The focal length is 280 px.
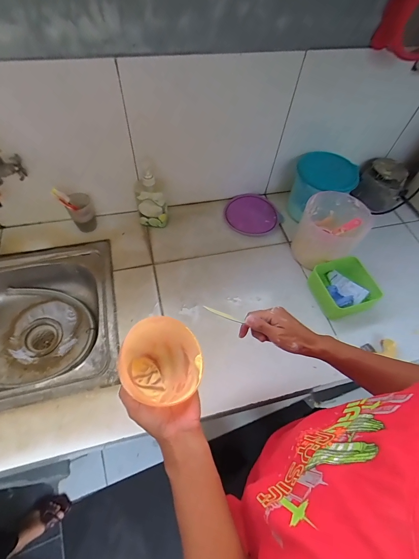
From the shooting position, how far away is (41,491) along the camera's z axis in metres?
1.112

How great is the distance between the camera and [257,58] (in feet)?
1.985

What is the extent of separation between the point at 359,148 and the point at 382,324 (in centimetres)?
60.7

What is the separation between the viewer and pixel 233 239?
0.828 m

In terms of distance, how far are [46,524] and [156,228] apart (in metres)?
1.180

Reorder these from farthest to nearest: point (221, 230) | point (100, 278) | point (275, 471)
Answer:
1. point (221, 230)
2. point (100, 278)
3. point (275, 471)

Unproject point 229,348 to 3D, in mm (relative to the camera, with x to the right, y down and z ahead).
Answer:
(50, 173, 710)

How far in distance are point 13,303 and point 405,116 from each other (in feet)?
4.105

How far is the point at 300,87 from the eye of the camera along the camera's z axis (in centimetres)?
70.9

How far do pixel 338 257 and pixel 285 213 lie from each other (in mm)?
237

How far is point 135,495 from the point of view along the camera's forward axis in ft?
3.740

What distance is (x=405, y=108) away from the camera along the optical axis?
80.6 centimetres

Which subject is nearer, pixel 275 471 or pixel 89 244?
pixel 275 471

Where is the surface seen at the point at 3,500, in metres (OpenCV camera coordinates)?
(-0.737, 0.790, 1.018)

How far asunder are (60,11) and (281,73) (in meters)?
0.453

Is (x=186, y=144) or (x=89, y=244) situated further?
(x=186, y=144)

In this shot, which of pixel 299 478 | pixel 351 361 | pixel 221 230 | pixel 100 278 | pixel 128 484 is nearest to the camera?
pixel 299 478

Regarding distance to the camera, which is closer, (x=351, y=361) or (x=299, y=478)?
(x=299, y=478)

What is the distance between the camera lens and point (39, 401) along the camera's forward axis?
0.577 meters

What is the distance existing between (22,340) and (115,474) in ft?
2.880

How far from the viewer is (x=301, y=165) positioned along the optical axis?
787 mm

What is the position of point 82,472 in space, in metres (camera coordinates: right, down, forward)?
(-0.540, 0.821, 1.210)

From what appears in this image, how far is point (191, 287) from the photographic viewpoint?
29.98 inches
